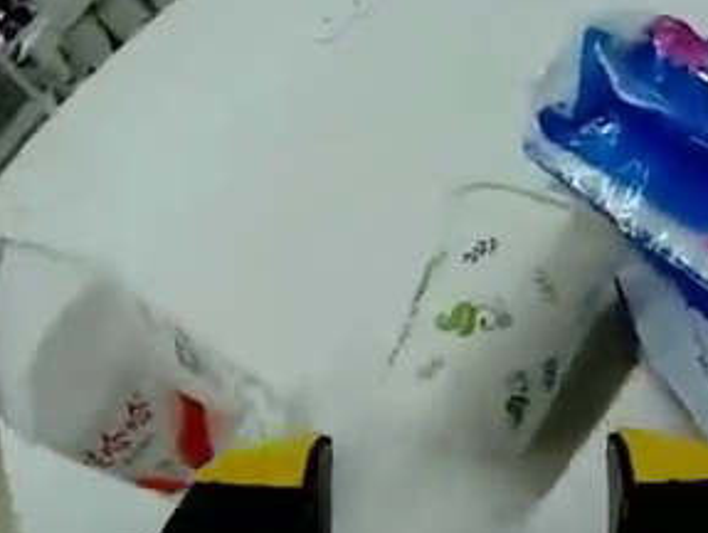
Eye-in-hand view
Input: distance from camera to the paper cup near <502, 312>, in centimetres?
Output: 14.7
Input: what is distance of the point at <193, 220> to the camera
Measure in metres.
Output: 0.366
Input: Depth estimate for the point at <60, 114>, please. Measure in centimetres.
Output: 77.3
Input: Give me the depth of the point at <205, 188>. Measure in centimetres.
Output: 38.2
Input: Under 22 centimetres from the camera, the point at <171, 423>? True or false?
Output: True
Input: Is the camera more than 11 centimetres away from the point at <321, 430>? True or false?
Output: True
